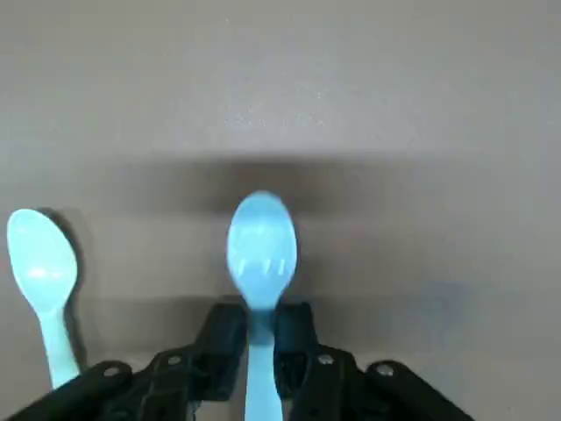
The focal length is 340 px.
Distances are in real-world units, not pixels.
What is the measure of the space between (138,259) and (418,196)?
14.5 centimetres

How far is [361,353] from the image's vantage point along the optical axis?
180 millimetres

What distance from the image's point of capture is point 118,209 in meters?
0.170

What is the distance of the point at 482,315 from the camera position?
0.175 m

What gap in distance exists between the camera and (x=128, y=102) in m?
0.161

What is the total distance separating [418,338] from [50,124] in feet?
0.704

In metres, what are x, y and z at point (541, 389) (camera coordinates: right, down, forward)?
(0.139, 0.094, 0.181)

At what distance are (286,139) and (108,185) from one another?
9.1 cm

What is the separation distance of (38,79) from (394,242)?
0.623 ft

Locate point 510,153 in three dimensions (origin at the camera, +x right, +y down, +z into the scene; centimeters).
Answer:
(10.9, -2.9, 16.2)

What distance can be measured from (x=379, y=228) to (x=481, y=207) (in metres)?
0.051

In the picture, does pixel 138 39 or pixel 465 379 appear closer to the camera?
pixel 138 39

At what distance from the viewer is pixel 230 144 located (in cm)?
16.3

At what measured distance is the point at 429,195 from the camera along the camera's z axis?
0.544 ft

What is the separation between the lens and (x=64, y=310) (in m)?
0.179

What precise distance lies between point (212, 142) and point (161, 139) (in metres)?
0.025

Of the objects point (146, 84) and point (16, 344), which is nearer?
point (146, 84)

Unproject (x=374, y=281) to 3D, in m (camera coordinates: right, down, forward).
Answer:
(0.047, 0.035, 0.173)

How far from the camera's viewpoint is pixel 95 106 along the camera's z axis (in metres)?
0.162

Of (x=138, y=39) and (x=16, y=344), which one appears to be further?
(x=16, y=344)

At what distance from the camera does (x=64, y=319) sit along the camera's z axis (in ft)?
0.590
